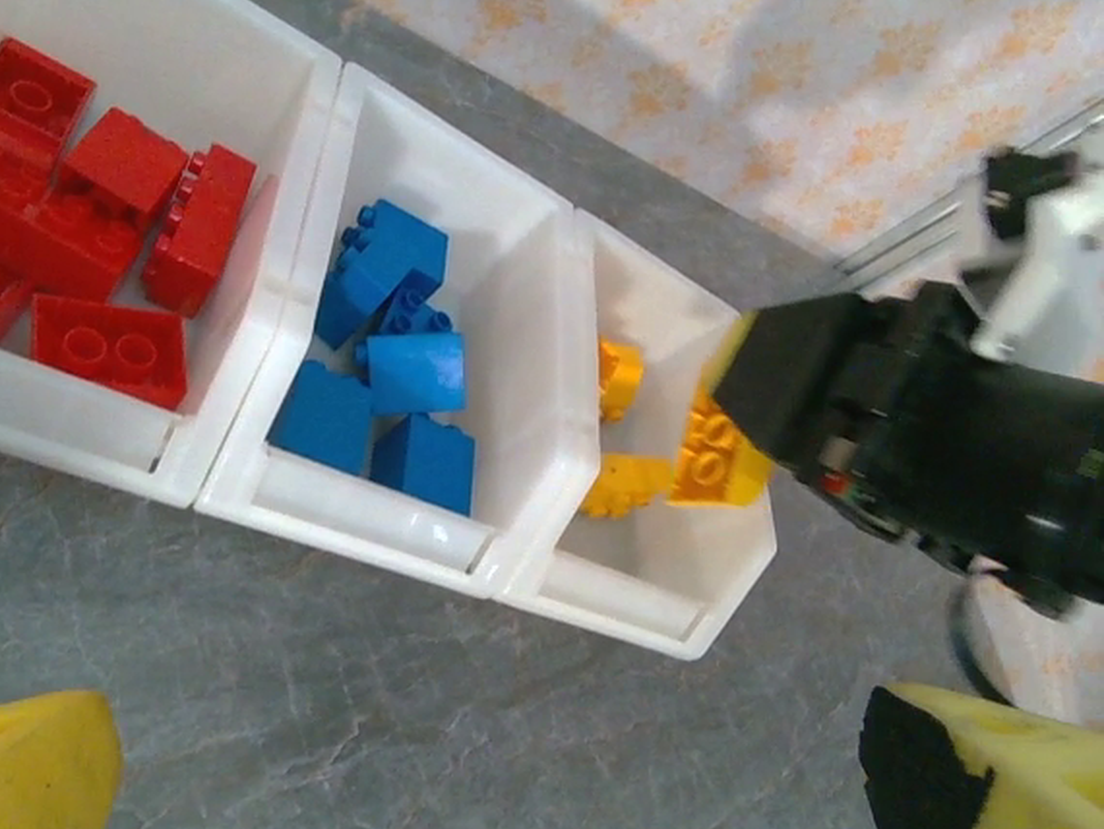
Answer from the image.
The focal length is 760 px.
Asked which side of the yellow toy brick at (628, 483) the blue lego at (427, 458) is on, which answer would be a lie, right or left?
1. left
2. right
2
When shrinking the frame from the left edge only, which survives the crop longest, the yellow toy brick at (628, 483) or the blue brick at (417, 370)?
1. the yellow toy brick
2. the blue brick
1
